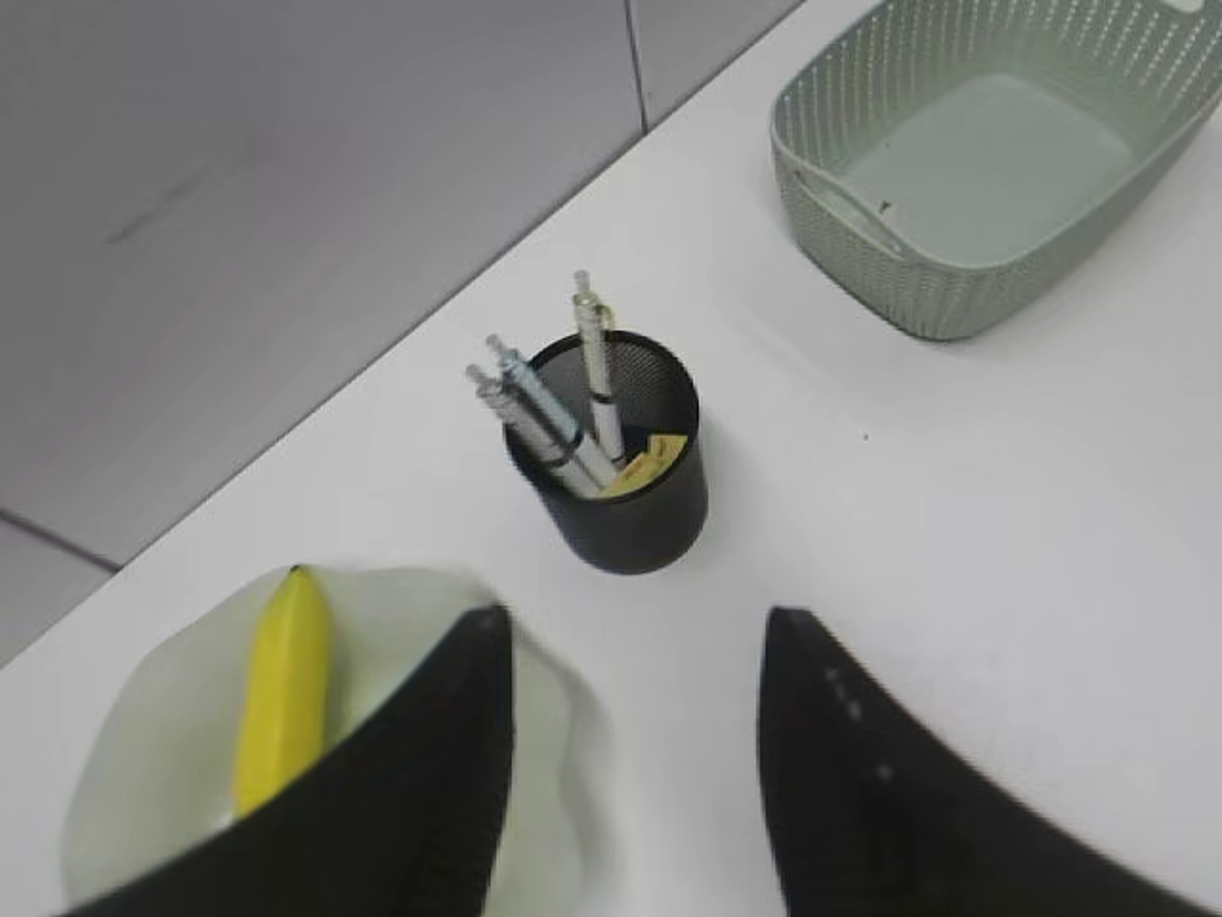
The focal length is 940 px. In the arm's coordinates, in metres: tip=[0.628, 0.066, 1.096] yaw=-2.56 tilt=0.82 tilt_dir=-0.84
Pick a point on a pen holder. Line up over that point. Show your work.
Pen holder: pixel (615, 469)
Spot straight below the gripper: (730, 810)
Gap right in the image: about -0.042 m
Gap up in the image: about 0.135 m
Image right, in the arm's axes = (cos(yaw), sin(yaw)) = (cos(-2.56), sin(-2.56)) = (-0.836, -0.549)
Image up, in the arm's axes = (-sin(yaw), cos(yaw)) = (0.549, -0.836)
Move = gap right * image right + gap up * image up = -0.042 * (-0.836, -0.549) + 0.135 * (0.549, -0.836) = (0.109, -0.090) m
Goal = tip + move = (0.628, 0.066) + (0.109, -0.090) = (0.737, -0.024) m
Distance to move = sqrt(0.109^2 + (-0.090)^2) = 0.141 m
Lined up already (within 0.02 m)? 0.141 >= 0.02, so no
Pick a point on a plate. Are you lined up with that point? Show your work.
Plate: pixel (155, 767)
Spot straight below the gripper: (730, 810)
Gap right in the image: about -0.249 m
Gap up in the image: about 0.016 m
Image right, in the arm's axes = (cos(yaw), sin(yaw)) = (cos(-2.56), sin(-2.56)) = (-0.836, -0.549)
Image up, in the arm's axes = (-sin(yaw), cos(yaw)) = (0.549, -0.836)
Move = gap right * image right + gap up * image up = -0.249 * (-0.836, -0.549) + 0.016 * (0.549, -0.836) = (0.217, 0.123) m
Goal = tip + move = (0.628, 0.066) + (0.217, 0.123) = (0.845, 0.189) m
Distance to move = sqrt(0.217^2 + 0.123^2) = 0.249 m
Lined up (within 0.02 m)? 0.249 >= 0.02, so no
